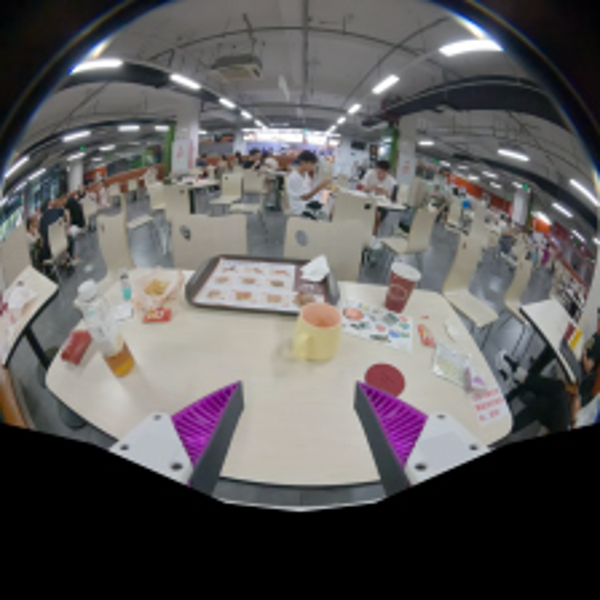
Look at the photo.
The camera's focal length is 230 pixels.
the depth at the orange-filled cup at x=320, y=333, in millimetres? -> Approximately 431 mm.
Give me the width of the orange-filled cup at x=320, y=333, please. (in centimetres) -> Approximately 8.2 cm.
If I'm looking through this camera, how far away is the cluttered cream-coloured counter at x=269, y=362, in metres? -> Approximately 0.461 m.
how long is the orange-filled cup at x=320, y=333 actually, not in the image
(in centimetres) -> Approximately 11.7 cm.
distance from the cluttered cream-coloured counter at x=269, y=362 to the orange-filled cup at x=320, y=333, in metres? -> Approximately 0.123 m.
